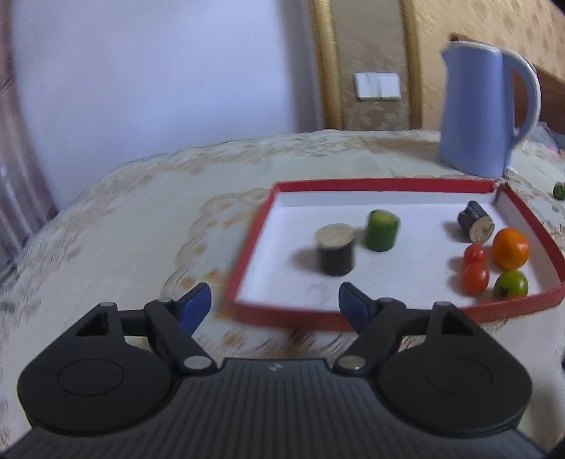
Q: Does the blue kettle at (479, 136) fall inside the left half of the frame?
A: no
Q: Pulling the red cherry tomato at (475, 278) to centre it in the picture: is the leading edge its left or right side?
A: left
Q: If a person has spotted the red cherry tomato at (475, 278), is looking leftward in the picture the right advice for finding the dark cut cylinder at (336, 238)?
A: yes
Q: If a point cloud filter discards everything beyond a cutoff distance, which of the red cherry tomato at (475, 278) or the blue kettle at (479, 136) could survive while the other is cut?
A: the red cherry tomato
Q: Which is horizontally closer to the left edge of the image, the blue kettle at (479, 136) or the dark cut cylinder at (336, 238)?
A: the dark cut cylinder
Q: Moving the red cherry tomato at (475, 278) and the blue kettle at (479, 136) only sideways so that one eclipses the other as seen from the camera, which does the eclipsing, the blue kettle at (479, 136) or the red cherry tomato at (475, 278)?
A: the red cherry tomato
